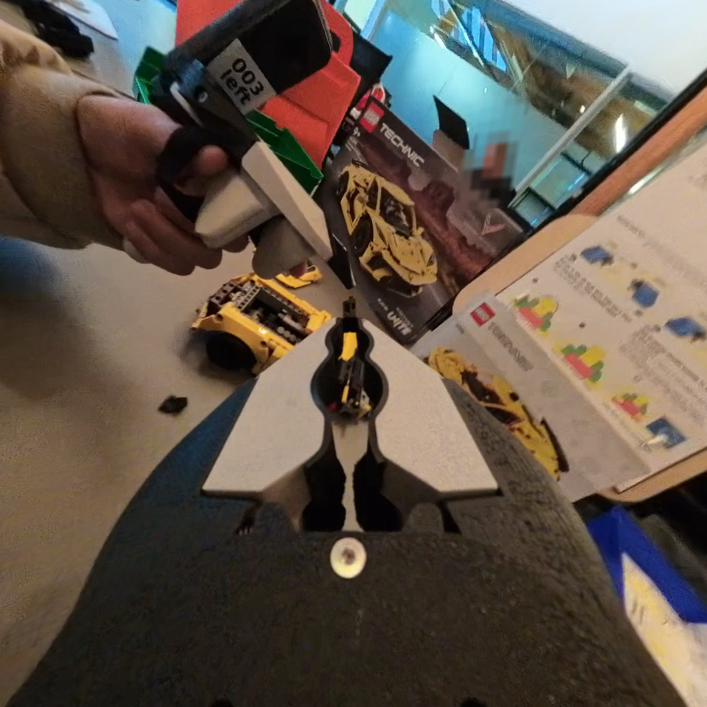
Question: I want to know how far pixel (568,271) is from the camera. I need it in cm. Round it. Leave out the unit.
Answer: 42

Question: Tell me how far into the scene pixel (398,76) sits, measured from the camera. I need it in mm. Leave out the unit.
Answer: 4367

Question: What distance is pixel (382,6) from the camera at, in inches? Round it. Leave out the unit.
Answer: 173

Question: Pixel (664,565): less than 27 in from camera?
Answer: Yes.

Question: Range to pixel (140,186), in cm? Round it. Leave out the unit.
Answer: 19

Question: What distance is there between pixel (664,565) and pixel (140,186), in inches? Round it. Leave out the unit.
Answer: 28

